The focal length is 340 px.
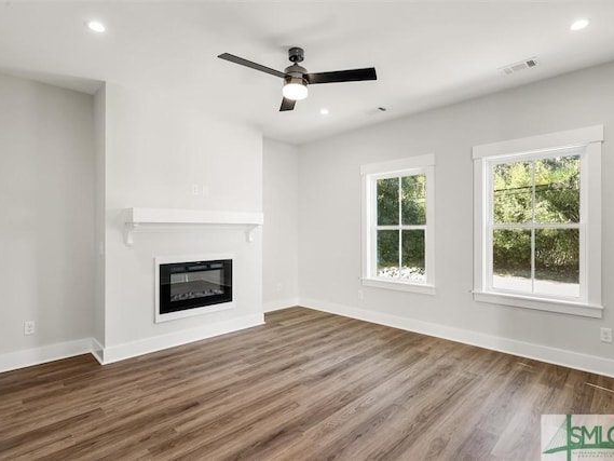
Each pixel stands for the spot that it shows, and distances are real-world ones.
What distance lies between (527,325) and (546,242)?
0.85m

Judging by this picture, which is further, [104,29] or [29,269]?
[29,269]

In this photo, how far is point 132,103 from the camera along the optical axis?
3.47 meters

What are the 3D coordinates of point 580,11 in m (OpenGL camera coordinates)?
(1.81, 1.45, -2.27)

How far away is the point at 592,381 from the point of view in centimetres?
282

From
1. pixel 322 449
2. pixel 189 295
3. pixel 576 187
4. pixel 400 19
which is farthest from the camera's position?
pixel 189 295

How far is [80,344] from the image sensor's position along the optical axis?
11.6ft

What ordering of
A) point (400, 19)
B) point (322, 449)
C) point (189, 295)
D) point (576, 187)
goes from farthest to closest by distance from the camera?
point (189, 295)
point (576, 187)
point (400, 19)
point (322, 449)

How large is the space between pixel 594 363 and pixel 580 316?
40 centimetres

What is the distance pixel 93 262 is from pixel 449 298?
3.97 metres

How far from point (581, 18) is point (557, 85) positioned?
0.99m

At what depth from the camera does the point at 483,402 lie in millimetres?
2531

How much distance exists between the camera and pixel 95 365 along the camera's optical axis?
3.21 m

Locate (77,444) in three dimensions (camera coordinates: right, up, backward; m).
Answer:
(-1.38, -1.28, -2.05)

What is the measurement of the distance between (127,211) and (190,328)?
58.6 inches

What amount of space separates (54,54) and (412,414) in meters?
3.91

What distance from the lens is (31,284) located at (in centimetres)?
328

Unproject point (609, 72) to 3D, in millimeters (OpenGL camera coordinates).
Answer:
(2611, 1361, -2954)

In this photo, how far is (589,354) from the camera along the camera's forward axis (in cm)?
303

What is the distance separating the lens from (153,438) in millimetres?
2092

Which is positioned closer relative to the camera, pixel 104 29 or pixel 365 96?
pixel 104 29

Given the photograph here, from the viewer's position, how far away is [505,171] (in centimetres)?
366

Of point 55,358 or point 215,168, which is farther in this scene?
point 215,168
